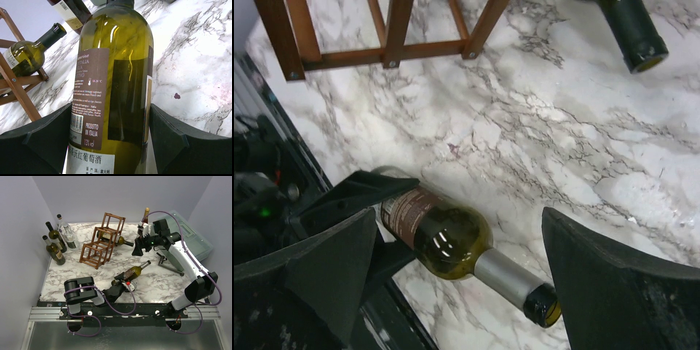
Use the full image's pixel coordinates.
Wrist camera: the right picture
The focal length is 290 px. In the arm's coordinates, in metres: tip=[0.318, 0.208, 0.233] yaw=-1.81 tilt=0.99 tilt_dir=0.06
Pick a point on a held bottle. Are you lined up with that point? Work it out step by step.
Held bottle: pixel (446, 236)
Spot straight below the gripper: (539, 201)
Error right in the picture: about -0.054 m
Error up in the picture: about -0.026 m
Picture right, in the arm's axes = (cos(yaw), sin(yaw)) = (cos(-1.81), sin(-1.81)) = (-0.237, -0.972)
Picture up, in the arm's axes = (-sin(yaw), cos(yaw)) = (0.972, -0.237)
Move = error right * picture right + error up * picture up = -0.054 * (-0.237, -0.972) + (-0.026) * (0.972, -0.237) = (-0.012, 0.059) m
Goal = tip + move = (0.318, 0.208) + (-0.012, 0.059) = (0.306, 0.267) m
Distance to move = sqrt((-0.012)^2 + 0.059^2) = 0.060 m
Lined up (within 0.02 m)? 0.060 >= 0.02, so no
